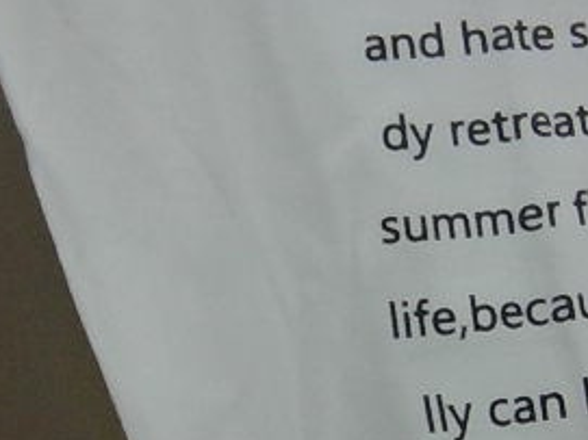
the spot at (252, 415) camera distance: 20.9 cm
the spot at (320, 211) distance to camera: 23.3 cm
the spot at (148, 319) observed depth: 20.9 cm
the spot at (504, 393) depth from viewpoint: 23.0 cm
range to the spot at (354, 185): 23.6 cm
